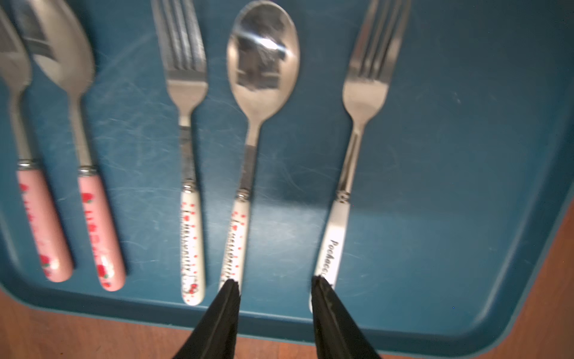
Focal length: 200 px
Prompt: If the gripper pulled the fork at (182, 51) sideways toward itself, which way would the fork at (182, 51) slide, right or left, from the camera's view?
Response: right

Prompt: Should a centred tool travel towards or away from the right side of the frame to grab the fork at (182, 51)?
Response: away from

